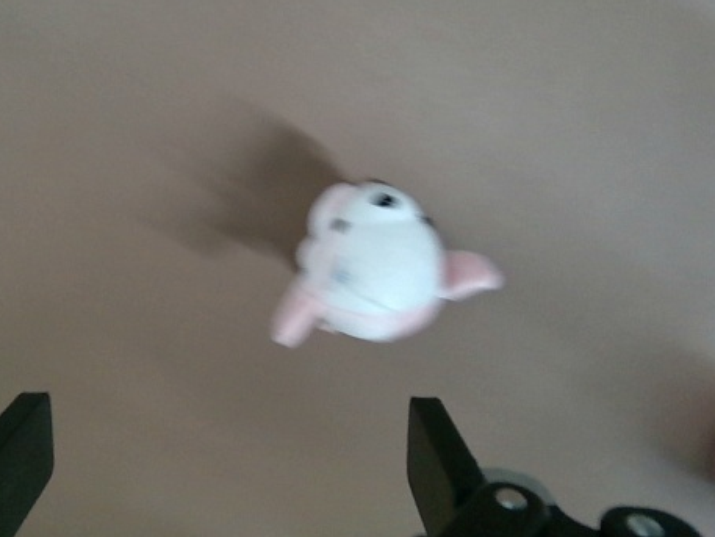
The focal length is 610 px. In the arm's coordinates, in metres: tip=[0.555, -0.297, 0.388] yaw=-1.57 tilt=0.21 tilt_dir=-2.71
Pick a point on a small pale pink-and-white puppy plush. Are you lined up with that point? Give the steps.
Small pale pink-and-white puppy plush: at (377, 266)
Going straight down, the gripper lands at: (218, 156)
Error right in the picture ≈ 0.107 m
Error up in the picture ≈ -0.054 m
Picture right, in the arm's axes = (cos(yaw), sin(yaw)) = (cos(-1.57), sin(-1.57)) = (0.001, -1.000)
Picture up, in the arm's axes = (-sin(yaw), cos(yaw)) = (1.000, 0.001)
Move = error right × picture right + error up × picture up = 0.107 × (0.001, -1.000) + (-0.054) × (1.000, 0.001) = (-0.054, -0.107) m
New position = tip + move = (0.555, -0.297) + (-0.054, -0.107) = (0.501, -0.404) m
Length of the move = √((-0.054)² + (-0.107)²) = 0.120 m
Lined up (within 0.02 m)? 0.120 ≥ 0.02, so no
